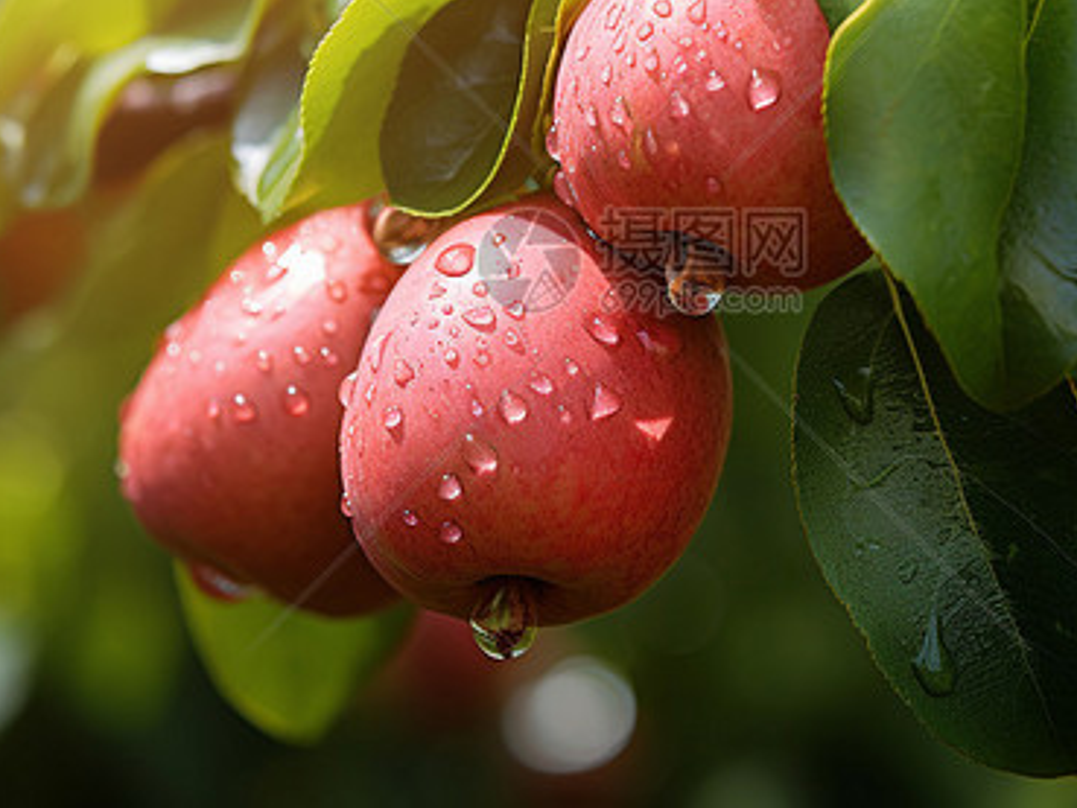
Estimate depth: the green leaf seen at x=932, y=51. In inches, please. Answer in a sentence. In this image, the depth of the green leaf seen at x=932, y=51 is roughly 14.8 inches.
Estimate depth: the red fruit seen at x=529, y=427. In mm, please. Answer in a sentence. The z-distance from the camera to the red fruit seen at x=529, y=427 is 403 millimetres.
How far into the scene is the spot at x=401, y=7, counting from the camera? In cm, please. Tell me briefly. The spot at x=401, y=7 sits 43.5 centimetres from the camera.
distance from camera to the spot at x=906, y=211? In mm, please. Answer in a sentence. Measured from the camera, the spot at x=906, y=211 is 369 millimetres away.
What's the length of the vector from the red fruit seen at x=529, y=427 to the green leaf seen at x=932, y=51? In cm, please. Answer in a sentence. In the real scene, the red fruit seen at x=529, y=427 and the green leaf seen at x=932, y=51 are separated by 9.0 centimetres, point to point.
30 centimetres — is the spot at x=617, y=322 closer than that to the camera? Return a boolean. false
